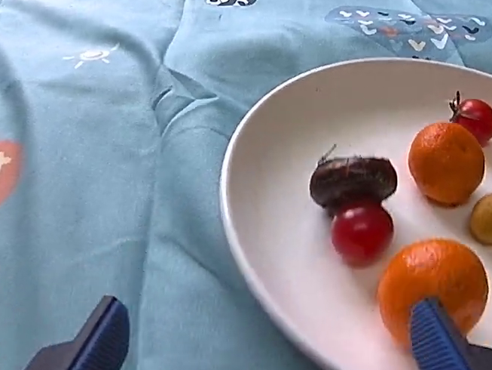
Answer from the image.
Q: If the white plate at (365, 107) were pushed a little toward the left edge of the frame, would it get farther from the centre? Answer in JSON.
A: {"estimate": "no"}
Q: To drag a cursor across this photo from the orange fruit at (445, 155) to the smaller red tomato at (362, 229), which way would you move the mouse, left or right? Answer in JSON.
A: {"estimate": "left"}
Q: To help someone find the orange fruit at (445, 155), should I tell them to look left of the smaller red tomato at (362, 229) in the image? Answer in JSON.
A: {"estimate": "no"}
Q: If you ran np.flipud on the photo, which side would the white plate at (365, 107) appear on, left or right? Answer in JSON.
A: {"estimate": "right"}
